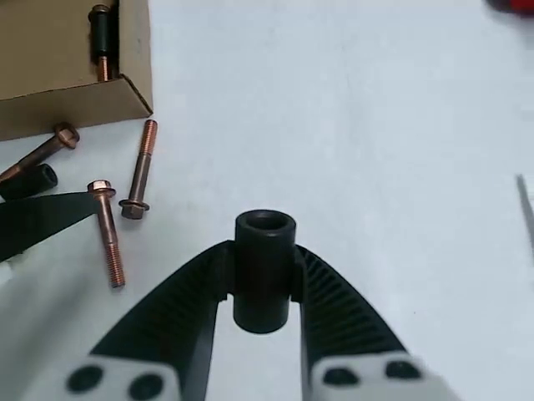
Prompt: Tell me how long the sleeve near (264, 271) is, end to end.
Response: 1.7 in

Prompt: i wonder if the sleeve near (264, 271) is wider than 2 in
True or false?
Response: false

